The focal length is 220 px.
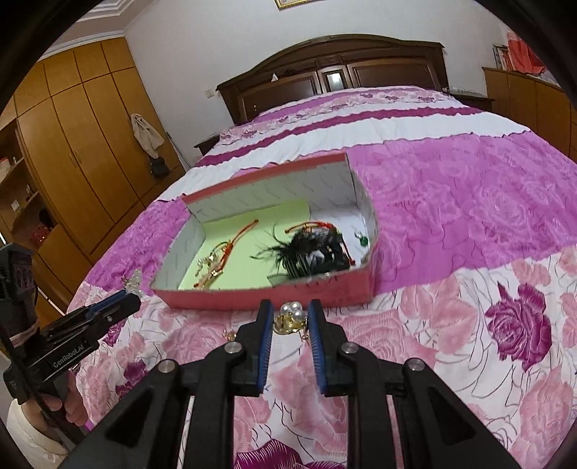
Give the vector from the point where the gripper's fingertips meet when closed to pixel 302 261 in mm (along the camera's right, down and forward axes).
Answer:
(11, -28, 62)

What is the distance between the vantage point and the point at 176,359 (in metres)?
0.209

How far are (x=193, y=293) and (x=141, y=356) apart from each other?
0.132 metres

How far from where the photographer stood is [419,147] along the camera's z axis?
0.384 meters

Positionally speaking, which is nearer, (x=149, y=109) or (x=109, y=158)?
(x=109, y=158)

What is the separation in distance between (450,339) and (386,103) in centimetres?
112.5

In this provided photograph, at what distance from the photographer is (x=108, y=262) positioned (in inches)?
18.36

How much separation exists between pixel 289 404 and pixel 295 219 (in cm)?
24.0

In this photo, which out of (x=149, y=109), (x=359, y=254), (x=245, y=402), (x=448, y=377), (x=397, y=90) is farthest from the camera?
(x=149, y=109)

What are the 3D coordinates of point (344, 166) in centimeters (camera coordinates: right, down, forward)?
(6.8, -10.3, 25.2)

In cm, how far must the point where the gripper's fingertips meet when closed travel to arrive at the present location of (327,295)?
6.5

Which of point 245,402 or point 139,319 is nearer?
point 245,402

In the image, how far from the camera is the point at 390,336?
0.518 ft

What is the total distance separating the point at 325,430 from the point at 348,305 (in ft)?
0.372

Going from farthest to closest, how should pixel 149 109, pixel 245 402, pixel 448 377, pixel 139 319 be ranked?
1. pixel 149 109
2. pixel 139 319
3. pixel 245 402
4. pixel 448 377

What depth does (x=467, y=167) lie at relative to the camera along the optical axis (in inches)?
10.69

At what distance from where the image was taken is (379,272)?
0.206 metres

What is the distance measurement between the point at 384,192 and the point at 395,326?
0.659 feet

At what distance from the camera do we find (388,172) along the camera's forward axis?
318 mm

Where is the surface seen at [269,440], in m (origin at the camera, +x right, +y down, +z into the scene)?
(-0.014, 0.143, 0.122)

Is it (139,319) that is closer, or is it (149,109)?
(139,319)

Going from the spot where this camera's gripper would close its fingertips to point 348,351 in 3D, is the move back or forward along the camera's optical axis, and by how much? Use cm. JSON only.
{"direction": "back", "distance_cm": 5.6}

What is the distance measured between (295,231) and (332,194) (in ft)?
0.237

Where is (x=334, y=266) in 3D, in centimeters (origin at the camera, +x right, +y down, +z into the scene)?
(3.9, 1.3, 18.9)

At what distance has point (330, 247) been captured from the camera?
0.635 feet

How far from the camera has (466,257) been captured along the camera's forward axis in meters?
0.167

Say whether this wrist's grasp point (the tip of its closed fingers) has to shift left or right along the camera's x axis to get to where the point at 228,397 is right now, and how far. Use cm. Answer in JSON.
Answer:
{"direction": "left", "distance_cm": 1.9}
